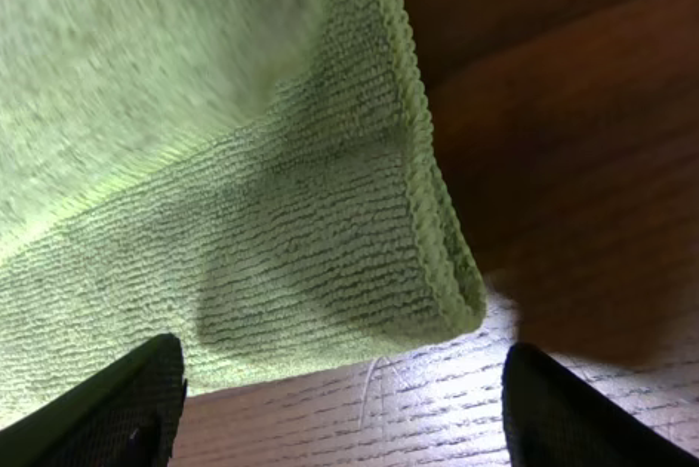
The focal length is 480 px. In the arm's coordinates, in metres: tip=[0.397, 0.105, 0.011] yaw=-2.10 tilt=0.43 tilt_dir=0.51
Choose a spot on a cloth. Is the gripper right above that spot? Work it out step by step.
Cloth: at (157, 172)
Spot straight below the gripper: (348, 367)
Error right in the picture ≈ -0.055 m
Error up in the picture ≈ 0.035 m
Picture right, in the arm's axes = (cos(yaw), sin(yaw)) = (cos(-2.10), sin(-2.10)) = (-0.505, -0.863)
Picture up, in the arm's axes = (-sin(yaw), cos(yaw)) = (0.863, -0.505)
Move = error right × picture right + error up × picture up = -0.055 × (-0.505, -0.863) + 0.035 × (0.863, -0.505) = (0.058, 0.030) m
Goal = tip + move = (0.397, 0.105) + (0.058, 0.030) = (0.455, 0.135) m
Length of the move = √(0.058² + 0.030²) = 0.065 m
Lined up (within 0.02 m)? 0.065 ≥ 0.02, so no
